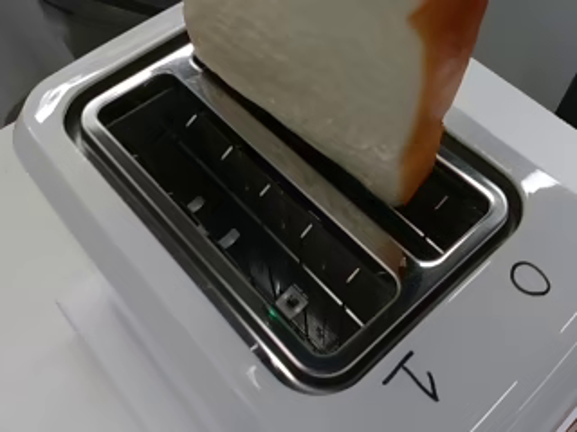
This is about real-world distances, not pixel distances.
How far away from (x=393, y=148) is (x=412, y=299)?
0.05m

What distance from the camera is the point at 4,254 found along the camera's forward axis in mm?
440

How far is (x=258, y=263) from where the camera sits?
25.2 centimetres

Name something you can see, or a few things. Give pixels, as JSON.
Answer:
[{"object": "slice", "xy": [341, 81]}]

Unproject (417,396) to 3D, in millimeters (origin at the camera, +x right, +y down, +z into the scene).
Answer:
(36, 52, 159)

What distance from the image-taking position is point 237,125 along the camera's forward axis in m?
0.22

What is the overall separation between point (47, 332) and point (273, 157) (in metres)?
0.28

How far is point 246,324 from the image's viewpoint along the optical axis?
0.17 metres

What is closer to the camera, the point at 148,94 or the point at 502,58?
the point at 148,94

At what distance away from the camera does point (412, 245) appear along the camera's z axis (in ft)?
0.61

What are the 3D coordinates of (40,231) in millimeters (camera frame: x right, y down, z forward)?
(-204, 13, 450)

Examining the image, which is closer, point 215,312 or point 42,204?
point 215,312

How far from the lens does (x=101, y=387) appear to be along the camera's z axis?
38.1 cm

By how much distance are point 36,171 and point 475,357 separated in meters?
0.17

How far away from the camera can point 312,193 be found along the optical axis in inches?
7.76

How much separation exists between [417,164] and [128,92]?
0.12 m

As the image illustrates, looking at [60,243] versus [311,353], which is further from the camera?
[60,243]

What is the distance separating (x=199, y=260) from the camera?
7.21 inches
